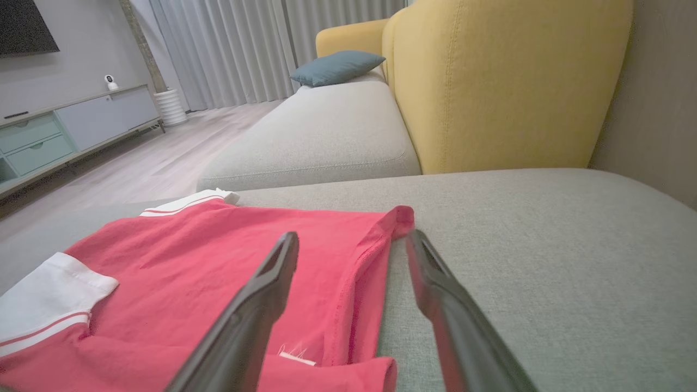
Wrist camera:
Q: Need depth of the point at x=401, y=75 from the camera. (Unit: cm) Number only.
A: 102.9
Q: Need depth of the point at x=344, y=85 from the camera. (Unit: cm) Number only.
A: 140.8
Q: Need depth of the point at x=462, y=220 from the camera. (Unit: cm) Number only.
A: 30.0
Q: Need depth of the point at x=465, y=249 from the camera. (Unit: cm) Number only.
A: 26.1
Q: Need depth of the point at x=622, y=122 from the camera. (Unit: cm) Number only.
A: 43.7
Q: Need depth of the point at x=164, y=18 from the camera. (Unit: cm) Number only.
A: 317.6
